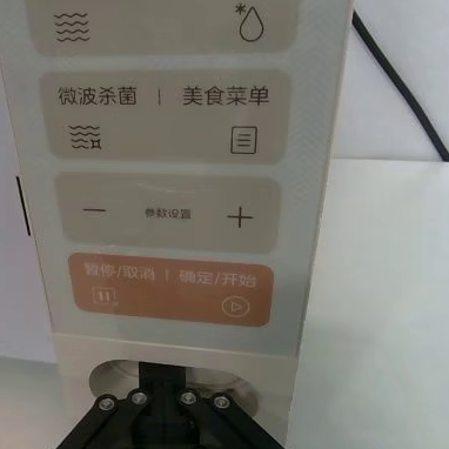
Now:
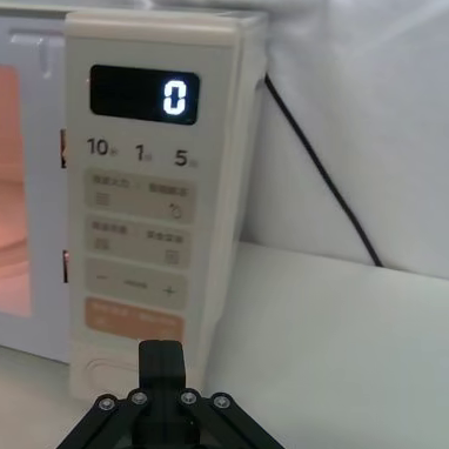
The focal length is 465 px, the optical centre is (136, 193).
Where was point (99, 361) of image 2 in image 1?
[111, 364]
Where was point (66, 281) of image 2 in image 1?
[29, 232]
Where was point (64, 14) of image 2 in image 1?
out of view
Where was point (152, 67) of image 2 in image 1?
out of view
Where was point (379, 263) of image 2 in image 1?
[447, 158]
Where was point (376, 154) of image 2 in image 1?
[447, 4]
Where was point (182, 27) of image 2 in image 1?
out of view
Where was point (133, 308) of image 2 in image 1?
[166, 262]
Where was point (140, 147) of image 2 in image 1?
out of view
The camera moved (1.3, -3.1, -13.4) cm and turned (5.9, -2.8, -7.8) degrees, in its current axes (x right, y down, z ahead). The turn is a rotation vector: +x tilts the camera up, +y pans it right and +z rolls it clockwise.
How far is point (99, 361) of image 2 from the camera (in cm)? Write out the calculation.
Match in image 1: (111, 364)
Lens distortion: small
Without the rotation = (111, 364) rotated by (-5.9, 2.8, 7.8) degrees = (106, 416)
Disparity in y = 416 - 361 = 55 px
Pixels from centre = 416 - 193 = 223 px
Depth = (focal length · move down - pixels from centre · move ahead) / disparity = (465 · (-3.1) - 223 · (-13.4)) / 55 = (-1441.5 - (-2988.2)) / 55 = 1546.7 / 55 = 28.1 cm
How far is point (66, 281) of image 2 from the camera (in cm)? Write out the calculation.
Match in image 1: (29, 232)
Lens distortion: small
Without the rotation = (29, 232) rotated by (-5.9, 2.8, 7.8) degrees = (44, 267)
Disparity in x = 44 - 66 = -22 px
Pixels from centre = 44 - 136 = -92 px
Depth = (focal length · move right - pixels from centre · move ahead) / disparity = (465 · 1.3 - (-92) · (-13.4)) / (-22) = (604.5 - 1232.8) / (-22) = -628.3 / (-22) = 28.6 cm
